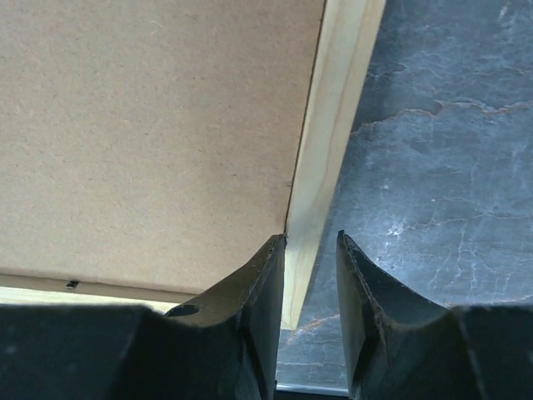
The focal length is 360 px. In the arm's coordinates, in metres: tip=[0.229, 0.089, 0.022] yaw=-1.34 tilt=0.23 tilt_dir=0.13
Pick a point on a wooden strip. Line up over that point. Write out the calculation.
Wooden strip: pixel (351, 16)
Where the gripper would land: (309, 227)
Error right in the image ≈ 0.012 m
Error up in the image ≈ 0.083 m
Image right, in the arm's axes = (cos(yaw), sin(yaw)) = (cos(-1.34), sin(-1.34)) = (0.229, -0.973)
Image up, in the arm's axes = (-sin(yaw), cos(yaw)) = (0.973, 0.229)
Move = error right × image right + error up × image up = 0.012 × (0.229, -0.973) + 0.083 × (0.973, 0.229) = (0.084, 0.007) m
Target = tip + move = (0.229, 0.089) + (0.084, 0.007) = (0.313, 0.096) m
Length of the move = √(0.084² + 0.007²) = 0.084 m
Lined up already (within 0.02 m)? 0.084 ≥ 0.02, so no
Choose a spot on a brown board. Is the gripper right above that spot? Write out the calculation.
Brown board: pixel (135, 97)
Where the gripper would land: (309, 227)
Error right in the image ≈ -0.058 m
Error up in the image ≈ 0.059 m
Image right, in the arm's axes = (cos(yaw), sin(yaw)) = (cos(-1.34), sin(-1.34)) = (0.229, -0.973)
Image up, in the arm's axes = (-sin(yaw), cos(yaw)) = (0.973, 0.229)
Move = error right × image right + error up × image up = -0.058 × (0.229, -0.973) + 0.059 × (0.973, 0.229) = (0.044, 0.070) m
Target = tip + move = (0.229, 0.089) + (0.044, 0.070) = (0.273, 0.159) m
Length of the move = √(0.044² + 0.070²) = 0.083 m
Lined up (within 0.02 m)? 0.083 ≥ 0.02, so no
